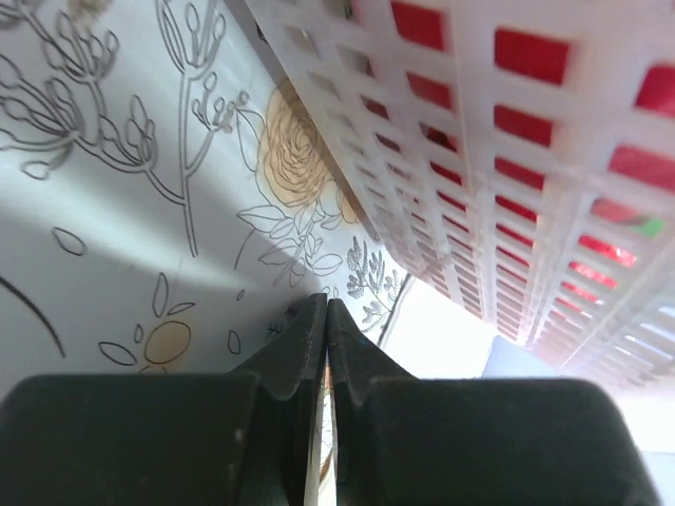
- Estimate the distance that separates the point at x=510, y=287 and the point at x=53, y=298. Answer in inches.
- Roughly 4.3 inches.
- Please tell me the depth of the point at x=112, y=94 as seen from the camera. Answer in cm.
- Depth: 7.0 centimetres.
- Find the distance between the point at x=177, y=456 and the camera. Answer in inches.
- Somewhere near 1.2 inches.
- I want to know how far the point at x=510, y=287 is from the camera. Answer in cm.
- Depth: 11.5 centimetres.
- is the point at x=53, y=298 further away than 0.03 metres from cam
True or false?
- True.
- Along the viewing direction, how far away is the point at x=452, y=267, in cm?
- 13.6 centimetres from the camera.
